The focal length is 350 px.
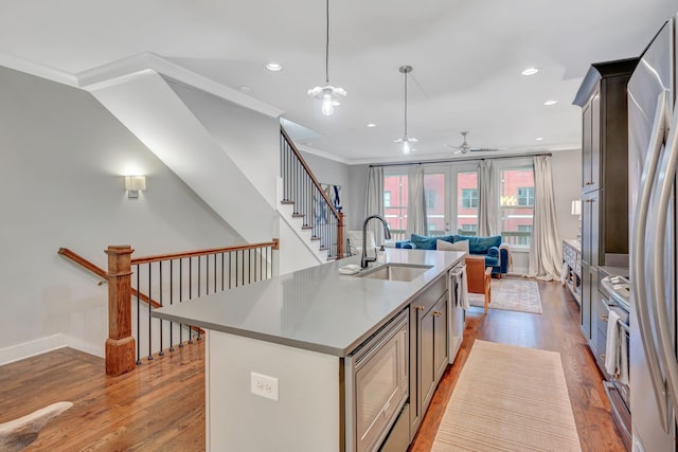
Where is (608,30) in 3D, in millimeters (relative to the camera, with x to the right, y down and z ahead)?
(2031, -1476, 2648)

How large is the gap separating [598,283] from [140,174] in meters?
4.91

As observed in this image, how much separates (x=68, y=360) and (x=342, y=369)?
321 centimetres

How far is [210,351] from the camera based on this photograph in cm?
155

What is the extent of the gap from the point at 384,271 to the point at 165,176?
3.33m

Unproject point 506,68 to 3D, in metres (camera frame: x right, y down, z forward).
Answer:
(1.60, -1.50, 3.35)

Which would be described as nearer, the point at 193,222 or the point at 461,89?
the point at 461,89

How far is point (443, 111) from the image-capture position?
4.78 metres

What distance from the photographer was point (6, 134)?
3156 millimetres

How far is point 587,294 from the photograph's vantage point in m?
3.33

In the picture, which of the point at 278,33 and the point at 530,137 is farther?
the point at 530,137

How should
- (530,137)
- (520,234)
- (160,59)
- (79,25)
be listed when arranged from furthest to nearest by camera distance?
1. (520,234)
2. (530,137)
3. (160,59)
4. (79,25)

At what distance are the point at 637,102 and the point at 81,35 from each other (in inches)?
139

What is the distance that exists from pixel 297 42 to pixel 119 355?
9.49 feet

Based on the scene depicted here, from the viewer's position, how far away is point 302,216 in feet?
16.8

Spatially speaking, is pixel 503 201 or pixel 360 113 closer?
pixel 360 113

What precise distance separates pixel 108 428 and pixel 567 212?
8.31 m

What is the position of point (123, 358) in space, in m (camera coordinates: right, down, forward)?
(-1.74, 1.07, 2.85)

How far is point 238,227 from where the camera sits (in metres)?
5.29

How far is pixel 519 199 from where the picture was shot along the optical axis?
7.92m

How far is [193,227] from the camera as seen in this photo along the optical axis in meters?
4.98

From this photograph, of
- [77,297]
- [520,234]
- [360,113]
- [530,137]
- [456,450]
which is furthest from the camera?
[520,234]

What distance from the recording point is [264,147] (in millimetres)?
4488
